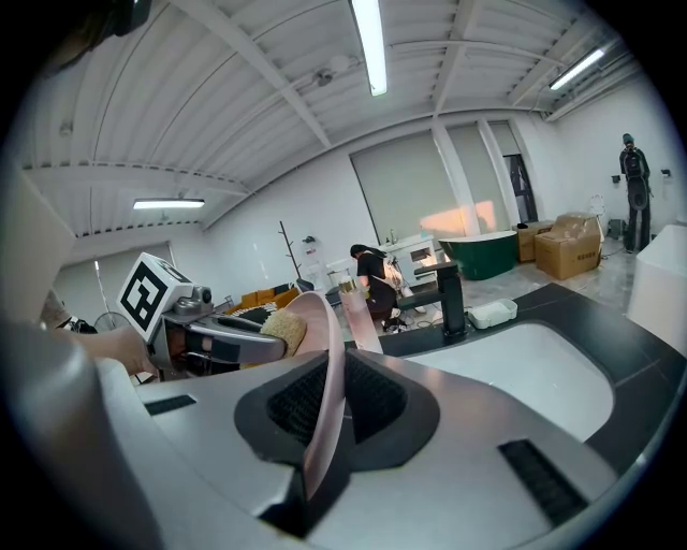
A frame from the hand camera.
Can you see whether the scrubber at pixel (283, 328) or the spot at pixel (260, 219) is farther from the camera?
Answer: the spot at pixel (260, 219)
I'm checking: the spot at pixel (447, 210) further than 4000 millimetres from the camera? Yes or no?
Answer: no
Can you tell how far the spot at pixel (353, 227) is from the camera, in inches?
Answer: about 110.7 inches
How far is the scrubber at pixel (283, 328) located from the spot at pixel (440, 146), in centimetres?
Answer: about 351.8 centimetres
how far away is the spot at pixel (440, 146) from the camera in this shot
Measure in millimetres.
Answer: about 2184 millimetres
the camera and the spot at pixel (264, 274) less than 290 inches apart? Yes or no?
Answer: yes
